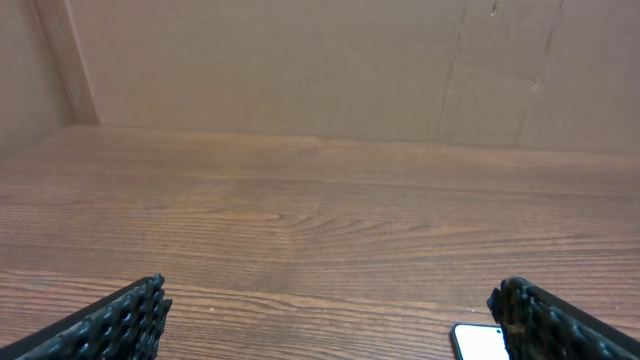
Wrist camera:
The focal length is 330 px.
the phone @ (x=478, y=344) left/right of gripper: right
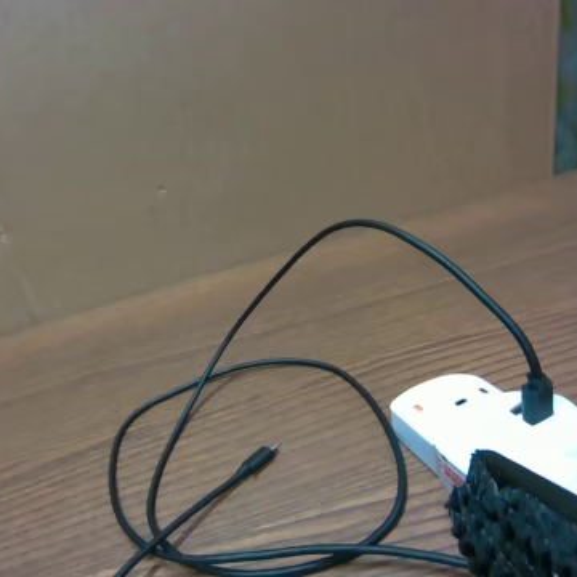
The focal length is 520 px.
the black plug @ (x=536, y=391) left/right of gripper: right
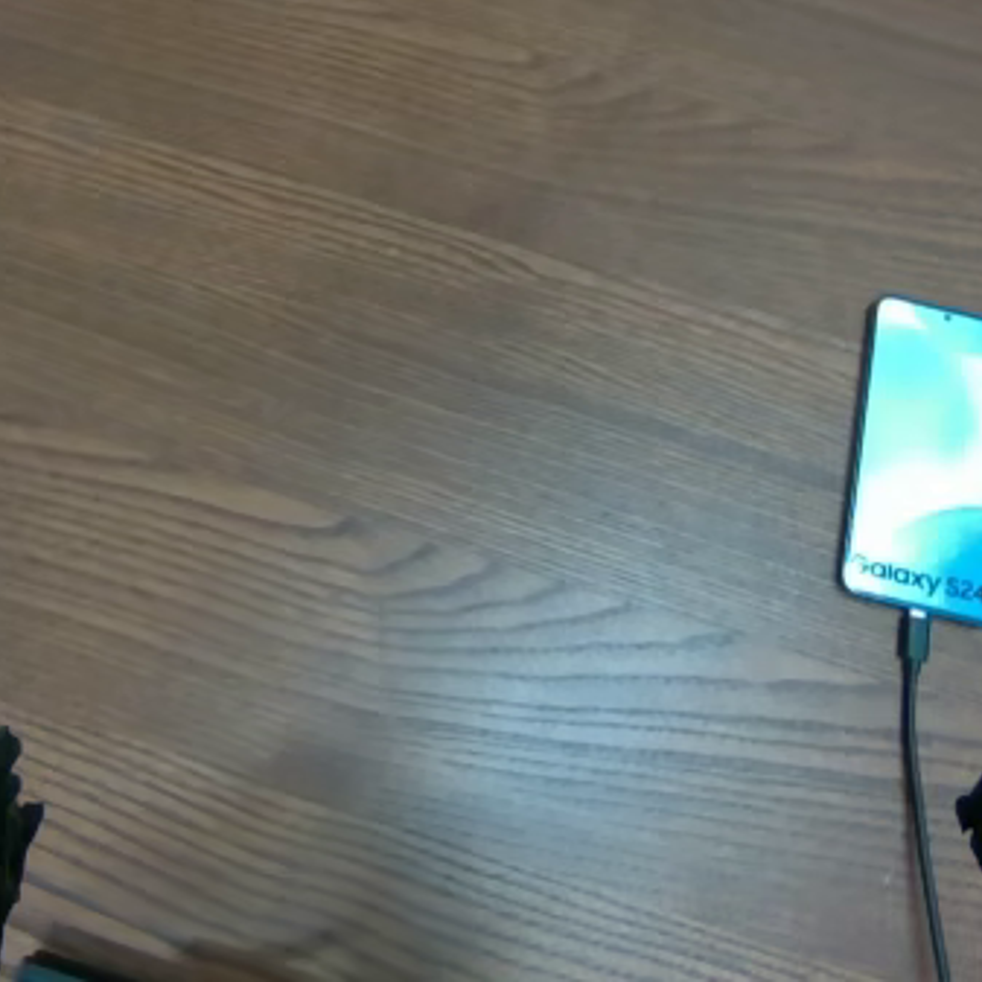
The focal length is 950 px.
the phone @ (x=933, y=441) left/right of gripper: right
